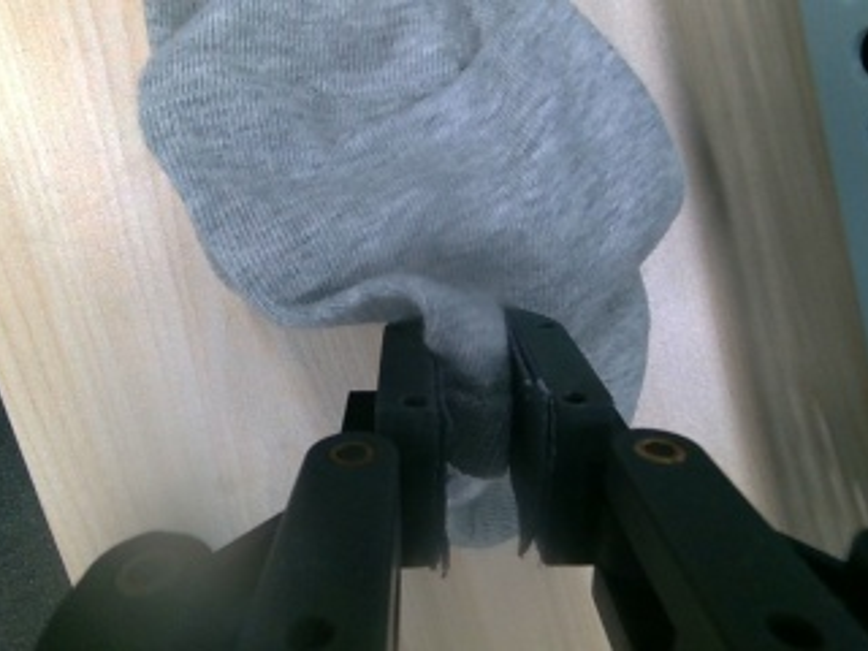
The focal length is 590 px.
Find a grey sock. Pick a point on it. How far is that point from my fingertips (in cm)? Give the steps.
Where the fingertips would meet: at (463, 370), depth ≈ 11.2 cm
Grey sock: at (416, 153), depth ≈ 11.5 cm
Ahead = object depth − fingertip depth = 11.5 − 11.2 = 0.3 cm
Right of the fingertips ≈ -0.9 cm
Down from the fingertips ≈ -4.2 cm
Distance = √(ahead² + right² + down²) = √(0.3² + (-0.9)² + (-4.2)²) = 4.3 cm
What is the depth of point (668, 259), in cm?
13.8
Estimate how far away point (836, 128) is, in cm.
12.3
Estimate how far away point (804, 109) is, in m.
0.13
